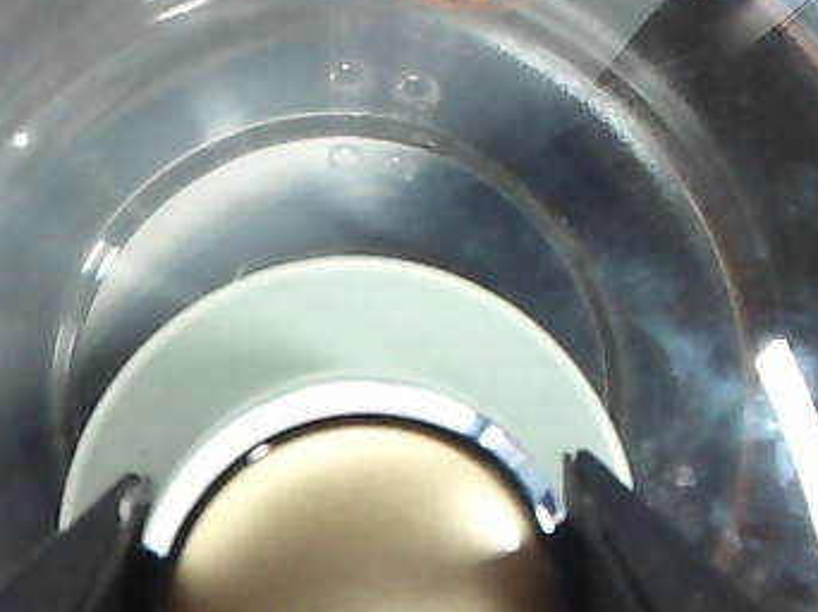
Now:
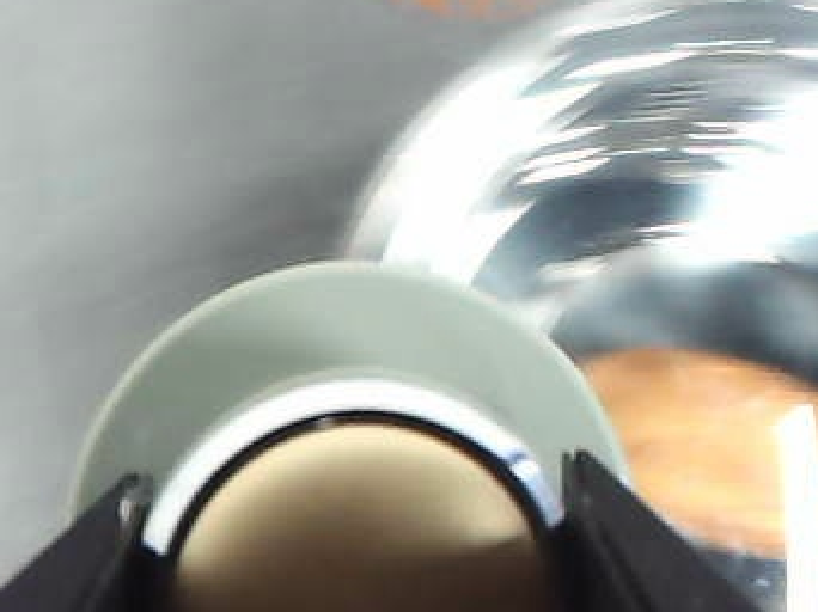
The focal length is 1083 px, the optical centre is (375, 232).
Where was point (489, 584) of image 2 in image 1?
moved
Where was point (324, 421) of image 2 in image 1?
moved
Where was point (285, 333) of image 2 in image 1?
moved
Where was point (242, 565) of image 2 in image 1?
moved
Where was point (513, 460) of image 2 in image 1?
moved
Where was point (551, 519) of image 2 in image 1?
on the gripper
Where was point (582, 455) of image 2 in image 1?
on the gripper
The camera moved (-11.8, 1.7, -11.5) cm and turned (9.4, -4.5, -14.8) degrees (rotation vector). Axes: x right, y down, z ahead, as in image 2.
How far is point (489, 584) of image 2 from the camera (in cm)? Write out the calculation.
Match in image 1: it moved, so can't triangulate
Estimated depth ≈ 10.2 cm
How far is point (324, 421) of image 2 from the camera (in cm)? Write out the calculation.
Match in image 1: it moved, so can't triangulate
Estimated depth ≈ 10.5 cm
